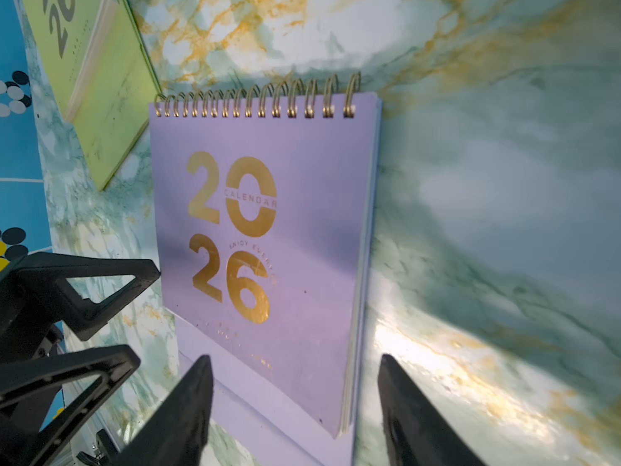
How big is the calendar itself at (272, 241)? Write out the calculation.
Physical size ~ 14.4 cm
Endpoints: (263, 88), (282, 392)
Size in the image = sqrt((282 - 263)**2 + (392 - 88)**2) = 305 px
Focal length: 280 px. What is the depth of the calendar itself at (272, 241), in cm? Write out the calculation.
Depth = focal length * physical size / size in the image = 280 * 14.4 / 305 = 13.2 cm
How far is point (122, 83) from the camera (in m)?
0.22
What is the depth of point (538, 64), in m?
0.08
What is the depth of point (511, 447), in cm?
9.8
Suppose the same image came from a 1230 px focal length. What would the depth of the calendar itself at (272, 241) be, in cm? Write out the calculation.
Depth = focal length * physical size / size in the image = 1230 * 14.4 / 305 = 58.1 cm
